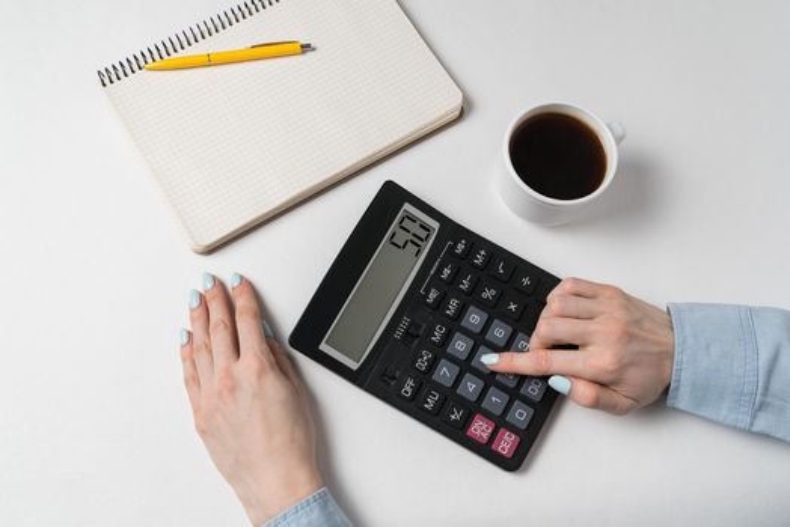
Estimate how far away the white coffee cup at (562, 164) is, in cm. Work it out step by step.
Edge pixels: (557, 102), (557, 225)
Actual span across the view ≈ 10.8 cm
Span in the image = 225 - 102 = 123 px
Focal length ≈ 690 px
Depth = focal length · actual span / span in the image = 690 · 10.8 / 123 = 60.6 cm
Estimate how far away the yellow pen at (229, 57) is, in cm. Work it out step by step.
Edge pixels: (144, 67), (312, 45)
Actual span across the view ≈ 16.7 cm
Span in the image = √((312 - 144)² + (67 - 45)²) = 169 px
Depth = focal length · actual span / span in the image = 690 · 16.7 / 169 = 68.2 cm
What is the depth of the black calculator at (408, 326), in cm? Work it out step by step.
Edge pixels: (329, 268), (558, 401)
Actual span across the view ≈ 24.2 cm
Span in the image = √((558 - 329)² + (401 - 268)²) = 265 px
Depth = focal length · actual span / span in the image = 690 · 24.2 / 265 = 63.0 cm
